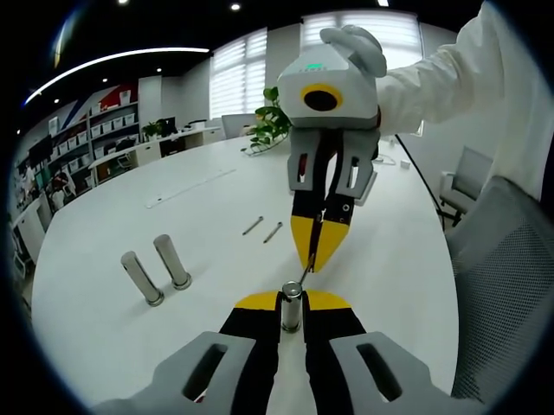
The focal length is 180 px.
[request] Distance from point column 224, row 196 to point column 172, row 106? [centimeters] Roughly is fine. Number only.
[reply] 546
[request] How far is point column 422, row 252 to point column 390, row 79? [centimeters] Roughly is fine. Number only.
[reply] 25
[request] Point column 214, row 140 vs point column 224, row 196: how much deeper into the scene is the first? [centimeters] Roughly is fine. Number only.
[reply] 244
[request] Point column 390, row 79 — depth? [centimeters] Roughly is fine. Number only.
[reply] 15
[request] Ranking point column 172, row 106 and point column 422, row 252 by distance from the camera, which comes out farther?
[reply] point column 172, row 106
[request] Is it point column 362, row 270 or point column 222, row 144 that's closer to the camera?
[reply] point column 362, row 270
